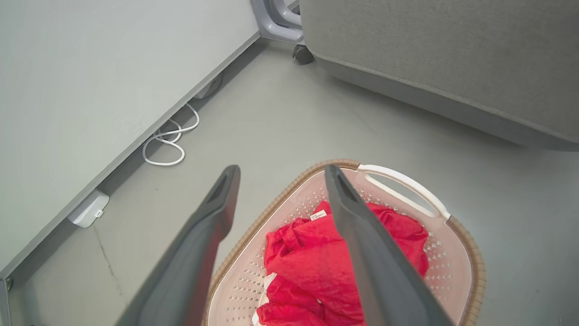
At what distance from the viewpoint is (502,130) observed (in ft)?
1.155

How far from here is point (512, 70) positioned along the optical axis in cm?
27.2

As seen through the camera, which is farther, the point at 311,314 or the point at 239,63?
the point at 239,63

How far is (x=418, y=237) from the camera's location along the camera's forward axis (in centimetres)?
27.6

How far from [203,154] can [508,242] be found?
2.110 feet

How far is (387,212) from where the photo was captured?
0.304m

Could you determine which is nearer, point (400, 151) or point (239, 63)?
point (400, 151)

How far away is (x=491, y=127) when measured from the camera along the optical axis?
0.360m

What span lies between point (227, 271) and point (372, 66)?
420 millimetres

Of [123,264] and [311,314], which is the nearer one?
[311,314]

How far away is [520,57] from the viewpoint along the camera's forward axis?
10.09 inches

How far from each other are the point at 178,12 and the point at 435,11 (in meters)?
0.520

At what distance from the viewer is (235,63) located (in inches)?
30.26

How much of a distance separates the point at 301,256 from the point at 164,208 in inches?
15.49

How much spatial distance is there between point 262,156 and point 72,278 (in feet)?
1.734

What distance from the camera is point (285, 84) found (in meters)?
0.652

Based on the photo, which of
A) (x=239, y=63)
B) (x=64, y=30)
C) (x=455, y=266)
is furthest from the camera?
(x=239, y=63)

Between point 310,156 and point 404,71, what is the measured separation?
24.5 centimetres

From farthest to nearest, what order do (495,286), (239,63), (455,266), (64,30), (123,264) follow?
(239,63) → (123,264) → (64,30) → (495,286) → (455,266)

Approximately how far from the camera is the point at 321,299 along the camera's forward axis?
290 millimetres

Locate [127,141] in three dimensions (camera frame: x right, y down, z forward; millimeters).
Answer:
(-407, -36, 542)

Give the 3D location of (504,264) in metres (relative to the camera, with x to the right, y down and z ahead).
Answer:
(0.329, 0.167, 0.323)

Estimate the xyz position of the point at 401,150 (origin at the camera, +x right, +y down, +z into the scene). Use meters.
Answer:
(0.234, -0.012, 0.464)
